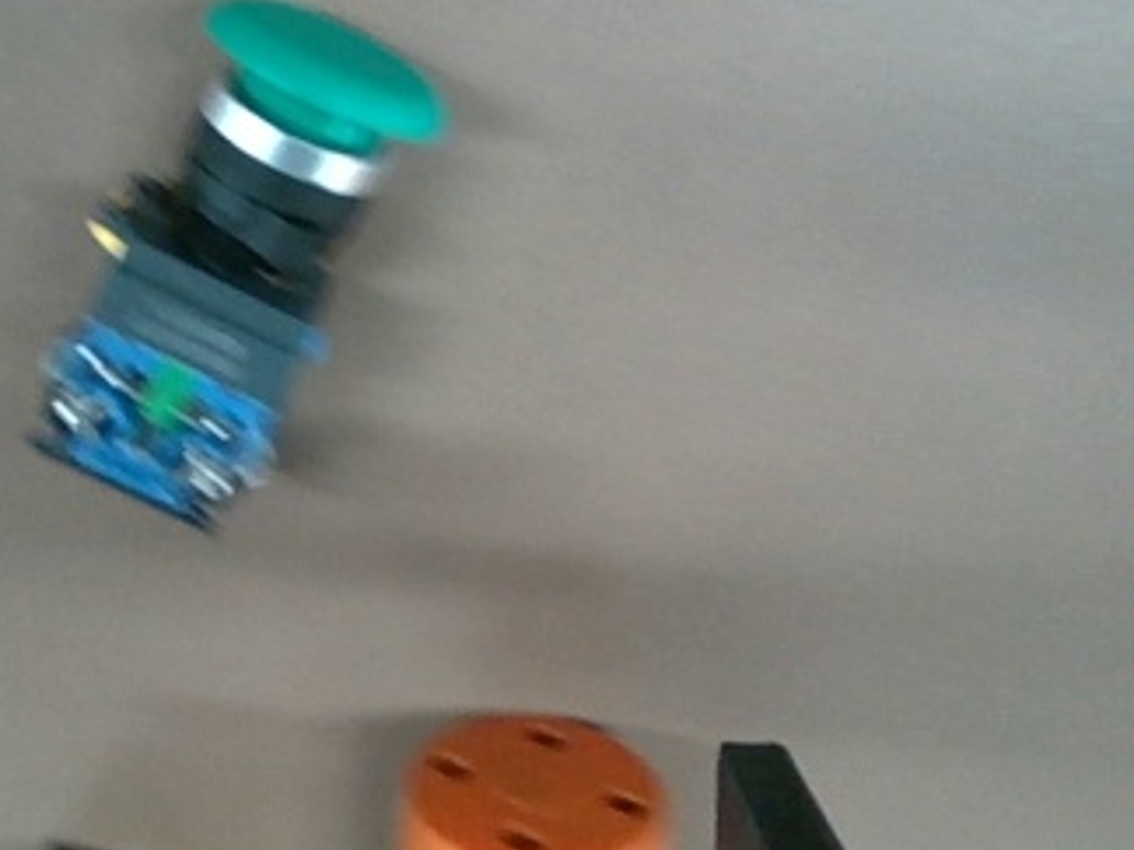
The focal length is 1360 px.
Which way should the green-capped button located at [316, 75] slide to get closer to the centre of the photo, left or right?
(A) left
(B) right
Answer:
B
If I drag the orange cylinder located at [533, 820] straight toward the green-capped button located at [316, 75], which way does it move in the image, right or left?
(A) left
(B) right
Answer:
A
